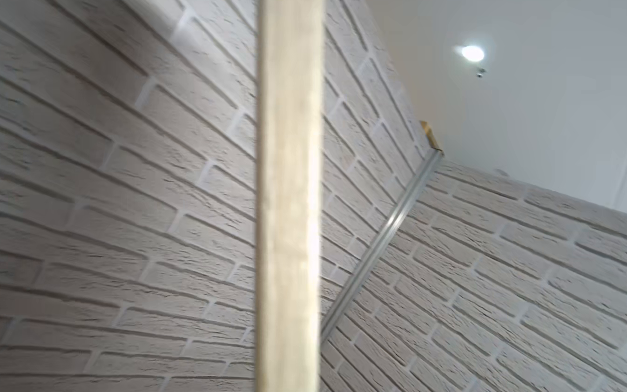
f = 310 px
| camera depth of the point at x=553, y=174 | 68 cm |
| the point at x=534, y=240 vs the point at x=104, y=384 closest | the point at x=104, y=384 |
| farther target (the point at x=156, y=345, the point at x=529, y=177) | the point at x=529, y=177 |
| the point at x=558, y=304 depth from viewpoint | 69 cm |
| 3D distance between the point at x=496, y=150 and the point at x=534, y=240 | 22 cm |
| 3D dist the point at x=558, y=304 to the point at x=104, y=384 | 91 cm |
